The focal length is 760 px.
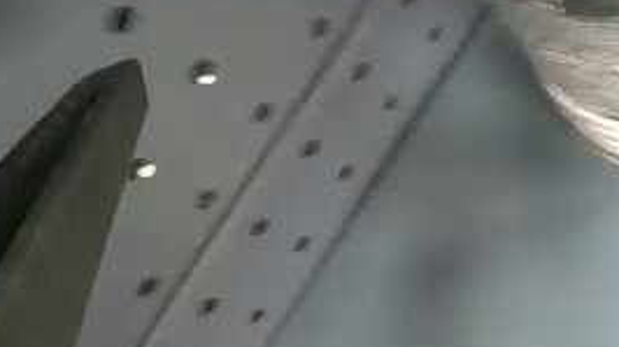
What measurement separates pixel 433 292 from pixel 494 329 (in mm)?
22

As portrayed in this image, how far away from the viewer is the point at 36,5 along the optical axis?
0.461 ft

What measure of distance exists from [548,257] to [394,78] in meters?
0.072

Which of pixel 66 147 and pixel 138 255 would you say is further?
pixel 138 255

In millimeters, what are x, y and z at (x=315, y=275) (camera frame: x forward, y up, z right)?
(250, -33, 3)

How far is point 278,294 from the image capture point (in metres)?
0.245

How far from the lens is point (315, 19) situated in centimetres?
19.7

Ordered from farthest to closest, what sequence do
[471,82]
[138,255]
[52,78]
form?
[471,82] → [138,255] → [52,78]

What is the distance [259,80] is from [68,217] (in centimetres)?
9.9

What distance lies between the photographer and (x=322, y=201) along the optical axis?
0.786 ft

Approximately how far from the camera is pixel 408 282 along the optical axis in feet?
0.770

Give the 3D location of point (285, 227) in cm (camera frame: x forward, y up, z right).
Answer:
(23.2, -1.6, -0.6)

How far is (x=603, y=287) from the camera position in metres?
0.209

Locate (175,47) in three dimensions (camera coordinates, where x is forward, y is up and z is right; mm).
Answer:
(170, 28, -29)

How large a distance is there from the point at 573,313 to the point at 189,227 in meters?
0.108

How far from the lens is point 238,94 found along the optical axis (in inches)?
7.53

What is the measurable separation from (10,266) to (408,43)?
0.167 metres

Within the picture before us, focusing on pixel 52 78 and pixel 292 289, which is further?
pixel 292 289

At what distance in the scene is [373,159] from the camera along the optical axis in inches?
9.77

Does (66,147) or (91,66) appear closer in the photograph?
(66,147)

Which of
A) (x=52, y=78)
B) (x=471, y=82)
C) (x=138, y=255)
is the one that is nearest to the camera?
(x=52, y=78)

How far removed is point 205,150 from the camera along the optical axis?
19.4 centimetres

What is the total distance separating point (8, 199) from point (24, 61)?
56 millimetres
